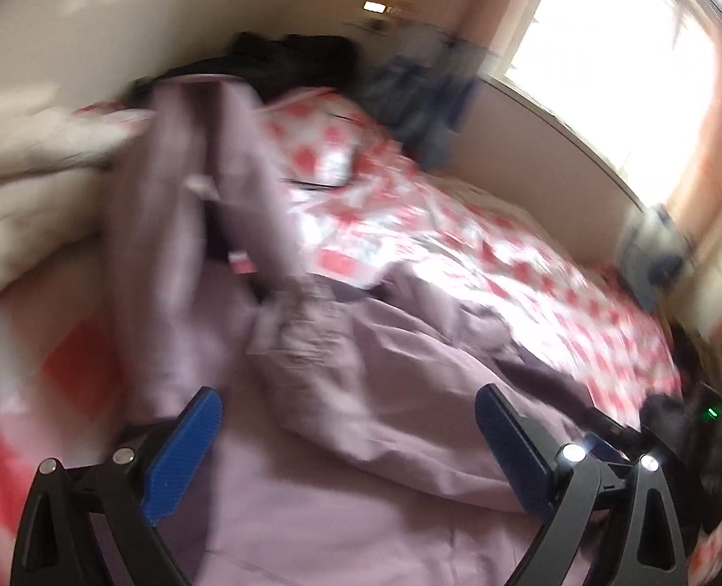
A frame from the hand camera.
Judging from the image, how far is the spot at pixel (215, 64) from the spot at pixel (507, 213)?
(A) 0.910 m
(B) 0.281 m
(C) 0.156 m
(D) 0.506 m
(A)
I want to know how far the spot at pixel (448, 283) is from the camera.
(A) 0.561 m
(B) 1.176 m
(A)
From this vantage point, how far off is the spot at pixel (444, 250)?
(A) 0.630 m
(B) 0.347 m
(A)
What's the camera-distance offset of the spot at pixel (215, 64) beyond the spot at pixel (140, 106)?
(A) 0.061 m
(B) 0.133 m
(A)
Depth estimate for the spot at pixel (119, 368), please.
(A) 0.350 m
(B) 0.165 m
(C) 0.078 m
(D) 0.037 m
(B)
